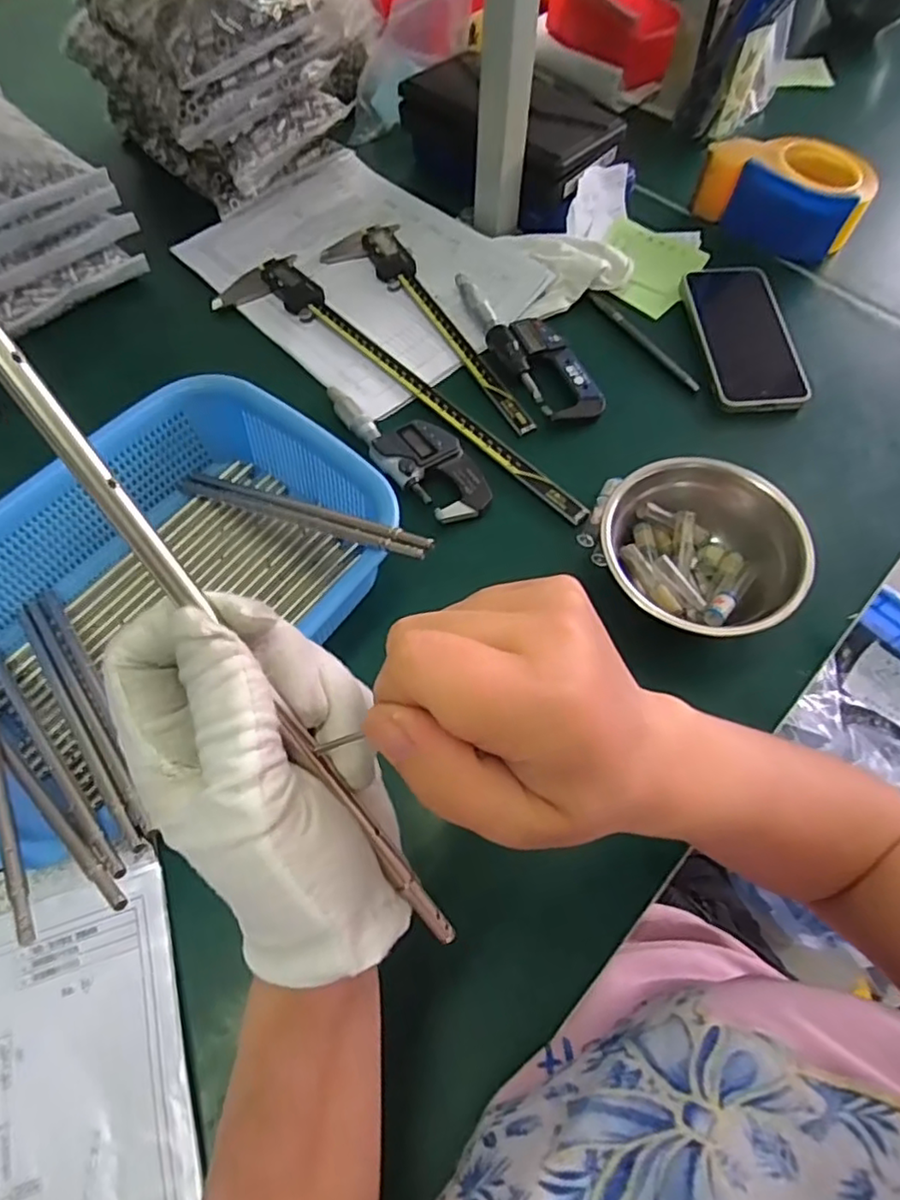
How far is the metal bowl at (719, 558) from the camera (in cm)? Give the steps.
Edges: (601, 547), (815, 547)
Physical span across the line of sight ≈ 14.1 cm
Apparent span = 815 - 601 = 214 px
Focal length ≈ 630 px
Distance = focal length · physical span / apparent span = 630 · 14.1 / 214 = 41.5 cm
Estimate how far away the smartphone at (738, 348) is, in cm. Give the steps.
Edges: (721, 268), (771, 412)
Physical span across the line of sight ≈ 12.8 cm
Apparent span = √((771 - 721)² + (412 - 268)²) = 152 px
Distance = focal length · physical span / apparent span = 630 · 12.8 / 152 = 53.1 cm
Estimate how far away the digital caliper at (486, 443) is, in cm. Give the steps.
Edges: (222, 293), (589, 512)
Physical span across the line of sight ≈ 34.9 cm
Apparent span = √((589 - 222)² + (512 - 293)²) = 427 px
Distance = focal length · physical span / apparent span = 630 · 34.9 / 427 = 51.5 cm
